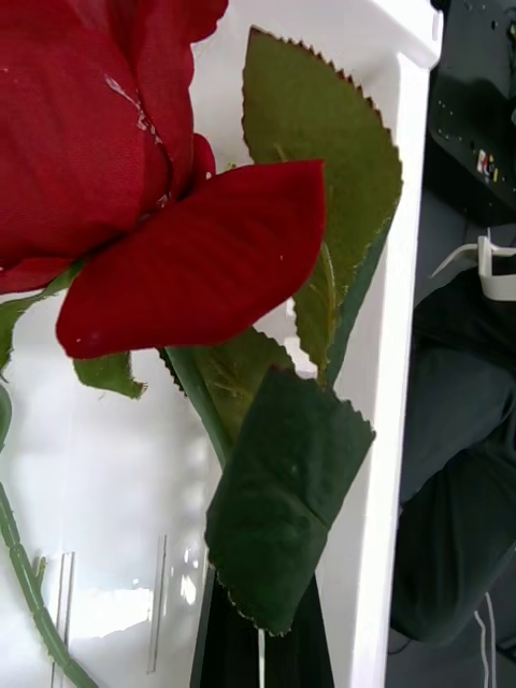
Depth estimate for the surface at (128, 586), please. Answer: 0.210 metres
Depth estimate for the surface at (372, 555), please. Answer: 0.163 metres
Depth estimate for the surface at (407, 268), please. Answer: 0.162 metres
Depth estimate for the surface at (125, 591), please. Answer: 0.210 metres
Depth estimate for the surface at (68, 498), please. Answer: 0.196 metres
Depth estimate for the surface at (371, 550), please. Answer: 0.162 metres
